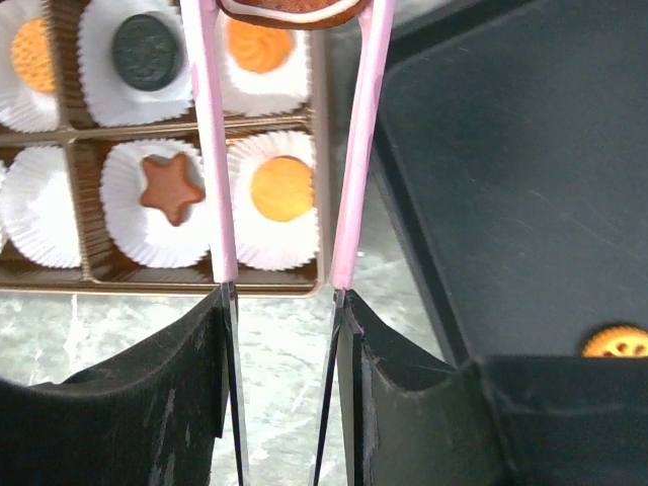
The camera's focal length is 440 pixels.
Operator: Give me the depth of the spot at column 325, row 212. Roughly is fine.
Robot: about 25cm
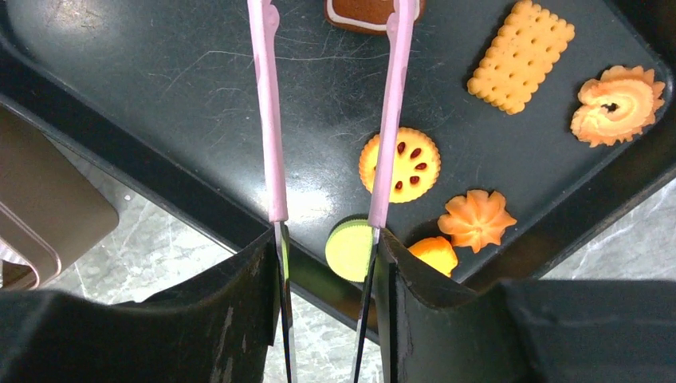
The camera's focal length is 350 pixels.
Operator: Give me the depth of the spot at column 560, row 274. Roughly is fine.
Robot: about 23cm
